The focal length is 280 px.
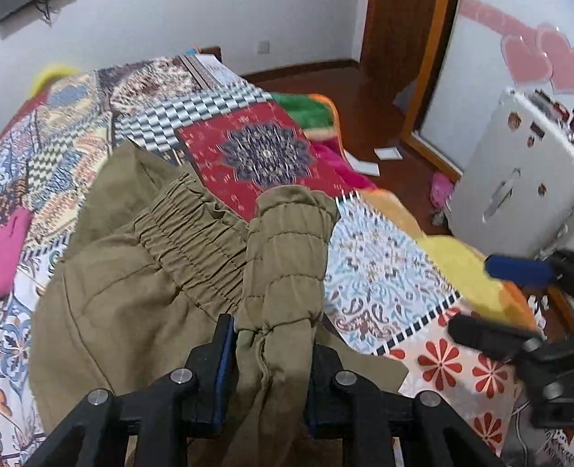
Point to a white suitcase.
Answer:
(528, 189)

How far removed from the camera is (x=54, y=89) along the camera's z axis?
468mm

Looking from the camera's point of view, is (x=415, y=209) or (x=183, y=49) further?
(x=183, y=49)

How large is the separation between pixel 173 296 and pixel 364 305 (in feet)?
0.482

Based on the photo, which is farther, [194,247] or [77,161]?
[77,161]

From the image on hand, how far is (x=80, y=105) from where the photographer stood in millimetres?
446

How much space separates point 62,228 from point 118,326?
218mm

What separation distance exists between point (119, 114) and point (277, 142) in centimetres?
28.3

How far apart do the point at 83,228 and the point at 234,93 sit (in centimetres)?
32.2

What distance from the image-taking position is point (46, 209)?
0.248m

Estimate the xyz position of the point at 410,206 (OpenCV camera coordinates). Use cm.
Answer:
(50.7, -11.7, 107.2)

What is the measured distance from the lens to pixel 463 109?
3.097 ft

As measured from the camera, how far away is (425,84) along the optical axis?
3.303ft

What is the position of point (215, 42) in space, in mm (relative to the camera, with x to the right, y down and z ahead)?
(-394, -1142, 1337)

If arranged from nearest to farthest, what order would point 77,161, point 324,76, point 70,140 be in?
1. point 77,161
2. point 70,140
3. point 324,76

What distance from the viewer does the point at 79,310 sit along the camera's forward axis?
12.5cm

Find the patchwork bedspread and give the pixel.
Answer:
(383, 271)

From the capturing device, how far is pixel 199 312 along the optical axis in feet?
0.451

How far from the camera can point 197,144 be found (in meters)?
0.334
